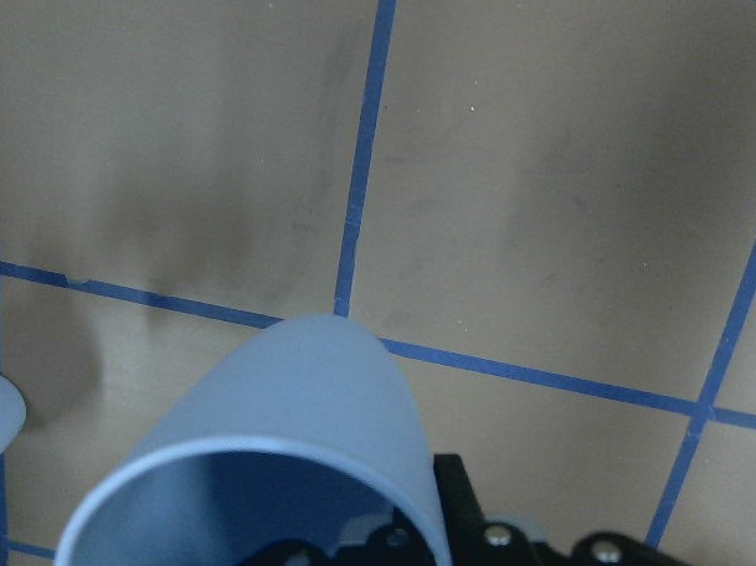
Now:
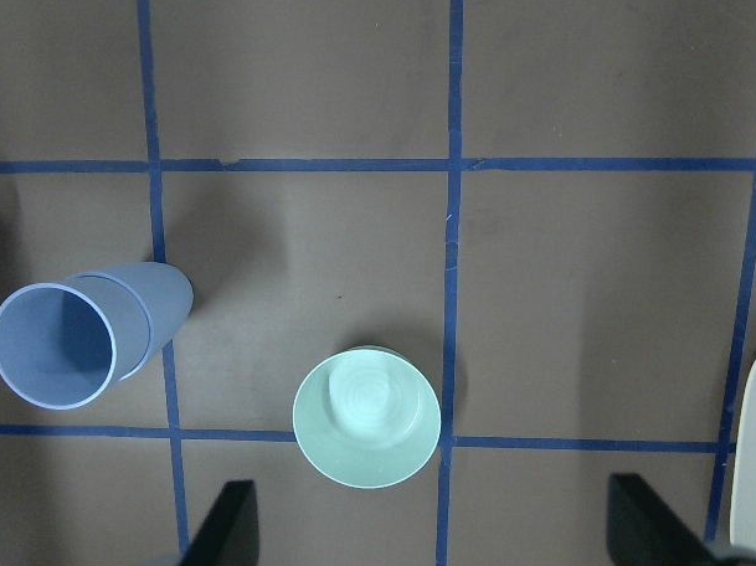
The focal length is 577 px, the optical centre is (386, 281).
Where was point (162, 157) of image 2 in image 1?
[1, 259]
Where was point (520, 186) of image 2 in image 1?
[411, 376]
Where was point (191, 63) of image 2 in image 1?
[39, 161]
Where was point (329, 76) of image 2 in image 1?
[200, 208]
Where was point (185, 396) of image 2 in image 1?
[15, 510]
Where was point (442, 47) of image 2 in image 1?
[339, 202]
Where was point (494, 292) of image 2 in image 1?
hidden
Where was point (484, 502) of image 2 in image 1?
out of view
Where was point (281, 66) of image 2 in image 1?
[144, 185]
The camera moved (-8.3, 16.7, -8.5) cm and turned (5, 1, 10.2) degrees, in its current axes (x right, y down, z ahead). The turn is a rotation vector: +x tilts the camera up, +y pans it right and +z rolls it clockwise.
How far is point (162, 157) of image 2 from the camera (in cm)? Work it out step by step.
Match in image 1: (1, 259)
Lens distortion: small
With the camera's turn undone = (1, 259) rotated by (-5, -1, -10.2) degrees = (-9, 380)
Shift in y = 380 − 157 = 223 px
Pixels from centre = 380 − 281 = 99 px
Depth = (focal length × move down − pixels from centre × move ahead) / shift = (577 × 16.7 − 99 × (-8.5)) / 223 = (9635.9 − (-841.5)) / 223 = 10477.4 / 223 = 47.0 cm
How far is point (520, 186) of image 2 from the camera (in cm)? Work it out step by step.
Match in image 1: (411, 376)
Lens distortion: small
With the camera's turn undone = (411, 376) rotated by (-5, -1, -10.2) degrees = (423, 423)
Shift in y = 423 − 186 = 237 px
Pixels from centre = 423 − 281 = 142 px
Depth = (focal length × move down − pixels from centre × move ahead) / shift = (577 × 16.7 − 142 × (-8.5)) / 237 = (9635.9 − (-1207)) / 237 = 10842.9 / 237 = 45.8 cm
